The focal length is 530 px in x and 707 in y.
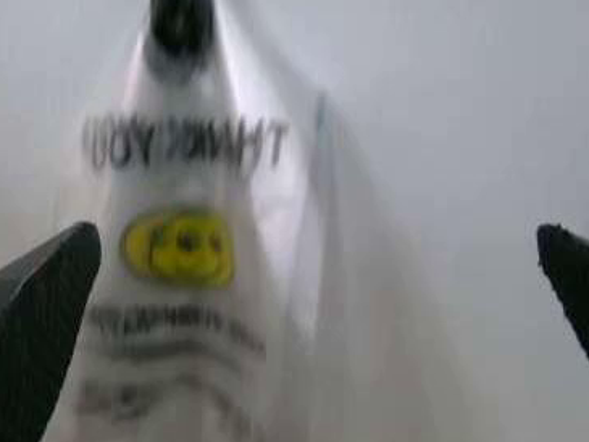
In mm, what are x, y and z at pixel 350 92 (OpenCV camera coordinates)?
(53, -93, 512)

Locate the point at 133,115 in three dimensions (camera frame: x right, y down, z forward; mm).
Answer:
(-160, -78, 509)

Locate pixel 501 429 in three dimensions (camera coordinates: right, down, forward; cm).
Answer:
(20.5, 15.6, 53.2)

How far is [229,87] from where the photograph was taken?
491 mm

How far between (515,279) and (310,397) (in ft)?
0.716

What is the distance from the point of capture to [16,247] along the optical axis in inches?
23.49

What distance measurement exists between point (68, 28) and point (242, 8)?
0.643 ft

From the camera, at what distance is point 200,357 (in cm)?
54.4

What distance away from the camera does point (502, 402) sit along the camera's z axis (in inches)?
20.79

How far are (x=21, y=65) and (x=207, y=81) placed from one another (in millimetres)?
228

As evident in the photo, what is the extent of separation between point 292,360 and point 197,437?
17.5 cm

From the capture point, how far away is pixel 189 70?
51.1 centimetres

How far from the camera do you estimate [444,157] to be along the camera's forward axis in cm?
50.6

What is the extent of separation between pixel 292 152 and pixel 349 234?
0.103m

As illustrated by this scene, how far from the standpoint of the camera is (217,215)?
1.712ft

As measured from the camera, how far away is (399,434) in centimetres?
55.0

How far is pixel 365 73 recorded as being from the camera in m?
0.508

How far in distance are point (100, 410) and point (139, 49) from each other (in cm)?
28.1
